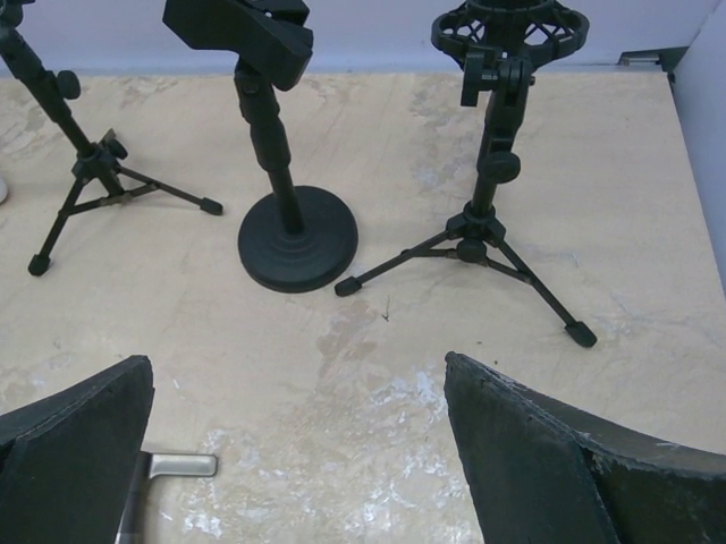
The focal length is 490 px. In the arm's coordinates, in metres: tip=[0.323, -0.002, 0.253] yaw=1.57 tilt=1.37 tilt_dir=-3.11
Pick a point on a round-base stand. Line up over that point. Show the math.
Round-base stand: pixel (295, 263)
Where the gripper would land: (352, 489)
Offset right in the picture ≈ -0.038 m
Offset up in the picture ≈ 0.180 m
Picture right, in the arm's axes = (cos(yaw), sin(yaw)) = (cos(1.57), sin(1.57)) = (0.001, 1.000)
Picture up, in the arm's axes = (-sin(yaw), cos(yaw)) = (-1.000, 0.001)
Move = offset right × picture right + offset up × picture up = -0.038 × (0.001, 1.000) + 0.180 × (-1.000, 0.001) = (-0.180, -0.038) m
Goal = tip + move = (0.323, -0.002) + (-0.180, -0.038) = (0.143, -0.040) m
Distance to move = √((-0.180)² + (-0.038)²) = 0.184 m
Lined up before moving (within 0.02 m)? 0.184 ≥ 0.02, so no
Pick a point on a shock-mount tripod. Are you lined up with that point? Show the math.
Shock-mount tripod: pixel (55, 90)
Where the gripper would land: (352, 489)
Offset right in the picture ≈ -0.206 m
Offset up in the picture ≈ 0.270 m
Picture right, in the arm's axes = (cos(yaw), sin(yaw)) = (cos(1.57), sin(1.57)) = (0.001, 1.000)
Picture up, in the arm's axes = (-sin(yaw), cos(yaw)) = (-1.000, 0.001)
Move = offset right × picture right + offset up × picture up = -0.206 × (0.001, 1.000) + 0.270 × (-1.000, 0.001) = (-0.270, -0.206) m
Goal = tip + move = (0.323, -0.002) + (-0.270, -0.206) = (0.053, -0.208) m
Distance to move = √((-0.270)² + (-0.206)²) = 0.340 m
Lined up (within 0.02 m)? 0.340 ≥ 0.02, so no
